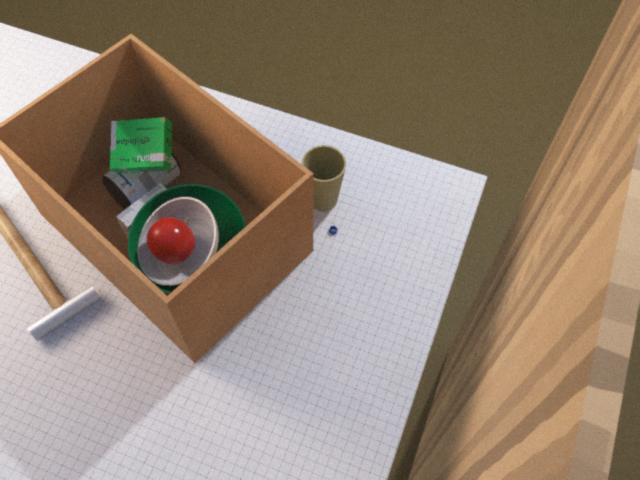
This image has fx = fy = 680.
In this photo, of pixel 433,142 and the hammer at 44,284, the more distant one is pixel 433,142.
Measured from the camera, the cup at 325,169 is 1.12 meters away.
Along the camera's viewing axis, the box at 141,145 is 1.05 meters out.
